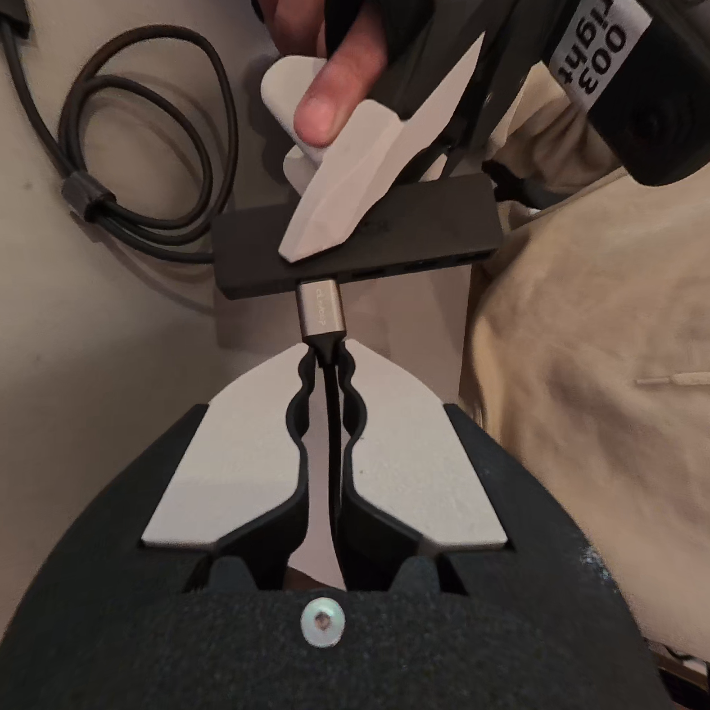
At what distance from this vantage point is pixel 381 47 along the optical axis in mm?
117

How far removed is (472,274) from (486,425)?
0.183 metres

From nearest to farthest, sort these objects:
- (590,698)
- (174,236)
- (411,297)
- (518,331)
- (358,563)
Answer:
(590,698) < (174,236) < (358,563) < (411,297) < (518,331)

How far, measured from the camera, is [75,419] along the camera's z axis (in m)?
0.134

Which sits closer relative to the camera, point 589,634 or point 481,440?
point 589,634

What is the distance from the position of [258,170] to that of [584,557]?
0.211m

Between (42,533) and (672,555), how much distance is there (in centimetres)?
36.3

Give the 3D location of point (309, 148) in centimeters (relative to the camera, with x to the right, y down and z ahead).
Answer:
(-1.6, -6.9, 12.5)

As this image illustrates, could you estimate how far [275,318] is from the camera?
19.3cm

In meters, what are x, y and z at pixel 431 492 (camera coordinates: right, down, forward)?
(0.015, 0.027, 0.072)

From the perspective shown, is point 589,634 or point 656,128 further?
point 656,128

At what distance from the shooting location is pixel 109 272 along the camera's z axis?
0.148 m

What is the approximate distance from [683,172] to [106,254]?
231 millimetres

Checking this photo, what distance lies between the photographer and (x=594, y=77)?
0.161 meters

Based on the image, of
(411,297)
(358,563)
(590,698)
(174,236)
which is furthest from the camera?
(411,297)

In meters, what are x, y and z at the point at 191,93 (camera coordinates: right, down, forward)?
(-0.082, -0.129, 0.181)

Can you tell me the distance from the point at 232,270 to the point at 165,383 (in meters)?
0.063

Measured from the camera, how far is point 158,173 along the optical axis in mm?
166

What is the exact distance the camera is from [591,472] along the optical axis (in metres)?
0.301

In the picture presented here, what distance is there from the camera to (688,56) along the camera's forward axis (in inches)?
5.19

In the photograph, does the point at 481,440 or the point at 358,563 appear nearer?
the point at 481,440

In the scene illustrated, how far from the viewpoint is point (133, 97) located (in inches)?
6.45

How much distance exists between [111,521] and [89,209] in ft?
0.427
